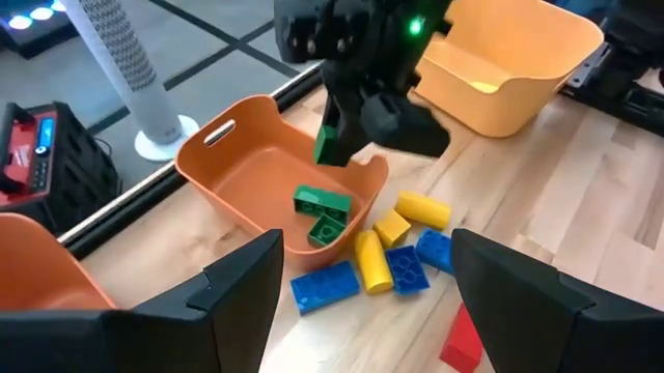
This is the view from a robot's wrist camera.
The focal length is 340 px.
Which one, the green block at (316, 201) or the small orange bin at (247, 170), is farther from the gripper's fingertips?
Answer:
The small orange bin
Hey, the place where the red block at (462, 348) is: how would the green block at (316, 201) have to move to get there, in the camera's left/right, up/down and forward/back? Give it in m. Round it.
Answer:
Right 0.13 m, down 0.13 m and back 0.08 m
